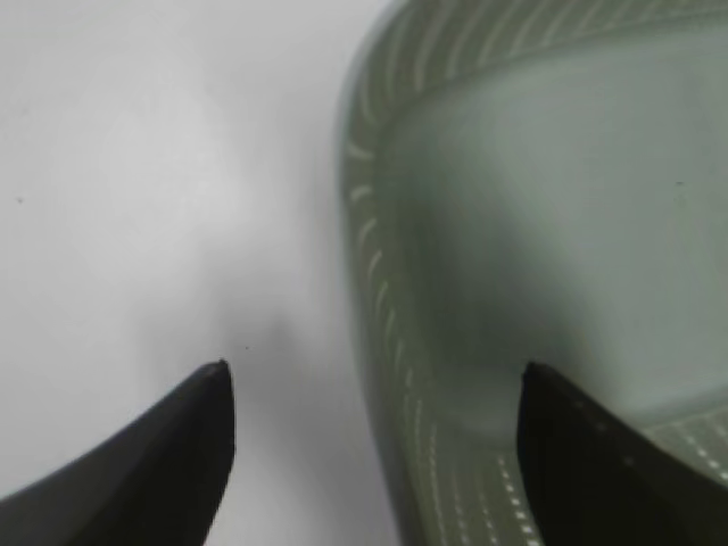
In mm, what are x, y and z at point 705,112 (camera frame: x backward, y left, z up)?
(-171, -103, 44)

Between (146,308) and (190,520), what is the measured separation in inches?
3.10

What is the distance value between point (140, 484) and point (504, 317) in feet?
0.400

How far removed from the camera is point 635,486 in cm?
7.5

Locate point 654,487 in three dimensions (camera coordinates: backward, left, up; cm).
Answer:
(-7.4, -3.8, -3.0)

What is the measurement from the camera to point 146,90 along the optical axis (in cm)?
15.2

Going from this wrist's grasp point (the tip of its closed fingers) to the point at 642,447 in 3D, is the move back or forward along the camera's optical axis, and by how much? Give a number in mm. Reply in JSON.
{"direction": "back", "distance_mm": 35}

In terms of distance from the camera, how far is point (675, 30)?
168 mm

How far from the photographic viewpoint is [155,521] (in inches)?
3.21

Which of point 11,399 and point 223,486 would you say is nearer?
point 223,486

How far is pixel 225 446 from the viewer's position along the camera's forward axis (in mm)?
113

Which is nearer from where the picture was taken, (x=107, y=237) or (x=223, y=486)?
(x=223, y=486)

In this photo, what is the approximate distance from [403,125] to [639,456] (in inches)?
4.37

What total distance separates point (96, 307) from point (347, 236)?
0.243 feet

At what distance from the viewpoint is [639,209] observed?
17.2 cm

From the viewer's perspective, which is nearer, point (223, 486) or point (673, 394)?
point (223, 486)

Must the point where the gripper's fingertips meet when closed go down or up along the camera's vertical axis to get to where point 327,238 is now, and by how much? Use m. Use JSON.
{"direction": "up", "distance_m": 0.038}

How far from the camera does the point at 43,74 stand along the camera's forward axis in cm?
14.8

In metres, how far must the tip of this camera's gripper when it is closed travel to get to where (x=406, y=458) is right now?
0.063

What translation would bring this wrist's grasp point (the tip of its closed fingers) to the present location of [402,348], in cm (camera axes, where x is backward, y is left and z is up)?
(-5.0, -0.8, 0.5)

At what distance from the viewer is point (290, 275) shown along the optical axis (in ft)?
0.537

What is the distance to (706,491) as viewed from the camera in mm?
73

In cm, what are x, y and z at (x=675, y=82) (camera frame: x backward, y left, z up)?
(-17.0, -9.3, 5.3)

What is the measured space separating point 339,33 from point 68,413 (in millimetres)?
133

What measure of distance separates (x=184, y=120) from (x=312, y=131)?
1.37 inches
